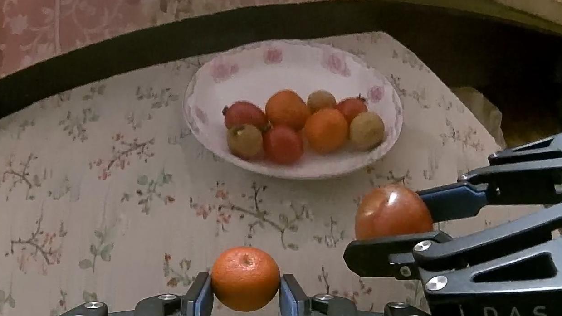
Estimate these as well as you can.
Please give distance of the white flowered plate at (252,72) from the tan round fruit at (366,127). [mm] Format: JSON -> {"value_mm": 137}
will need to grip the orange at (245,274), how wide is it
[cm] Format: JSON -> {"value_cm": 3.0}
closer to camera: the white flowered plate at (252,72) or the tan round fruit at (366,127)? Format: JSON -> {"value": "tan round fruit"}
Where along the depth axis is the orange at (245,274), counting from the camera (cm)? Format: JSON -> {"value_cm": 14.3}
